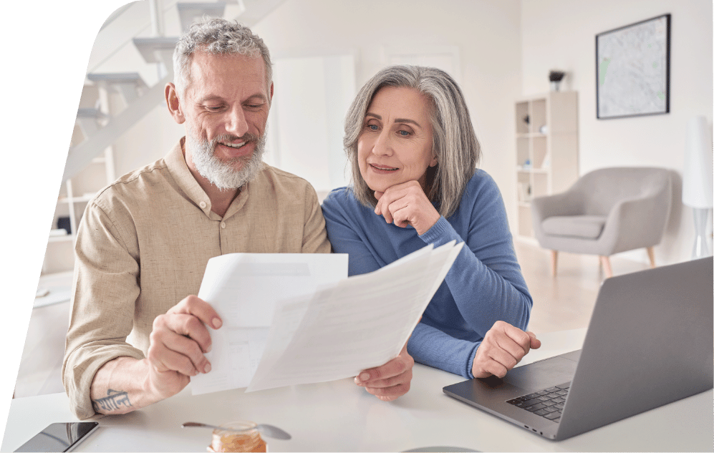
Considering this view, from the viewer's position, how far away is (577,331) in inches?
52.7

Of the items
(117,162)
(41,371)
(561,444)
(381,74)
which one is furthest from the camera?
(117,162)

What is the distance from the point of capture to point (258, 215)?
1424 mm

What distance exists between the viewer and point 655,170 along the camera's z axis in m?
4.98

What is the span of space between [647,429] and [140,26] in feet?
22.4

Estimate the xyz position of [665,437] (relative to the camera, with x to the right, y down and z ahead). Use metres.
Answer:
(0.43, 0.29, 0.82)

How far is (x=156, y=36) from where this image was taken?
391 centimetres

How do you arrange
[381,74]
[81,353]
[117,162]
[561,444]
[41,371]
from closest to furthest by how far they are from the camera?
[561,444]
[81,353]
[381,74]
[41,371]
[117,162]

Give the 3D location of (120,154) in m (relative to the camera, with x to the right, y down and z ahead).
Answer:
(-2.60, -0.80, 6.48)

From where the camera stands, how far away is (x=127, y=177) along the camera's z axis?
135cm

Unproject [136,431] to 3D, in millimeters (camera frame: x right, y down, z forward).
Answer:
(-332, 308, 885)

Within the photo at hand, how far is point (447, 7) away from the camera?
727cm

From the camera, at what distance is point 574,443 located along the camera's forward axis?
810mm

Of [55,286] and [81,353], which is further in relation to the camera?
[55,286]

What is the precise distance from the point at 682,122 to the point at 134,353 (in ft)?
16.6

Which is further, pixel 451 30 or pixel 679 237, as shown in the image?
pixel 451 30

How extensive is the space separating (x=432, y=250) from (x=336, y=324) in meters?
0.15

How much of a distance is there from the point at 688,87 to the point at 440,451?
16.3 ft

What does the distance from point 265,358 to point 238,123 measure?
68cm

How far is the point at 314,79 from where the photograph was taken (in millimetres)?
6824

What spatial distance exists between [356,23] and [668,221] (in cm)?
412

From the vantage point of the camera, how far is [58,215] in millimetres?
6281
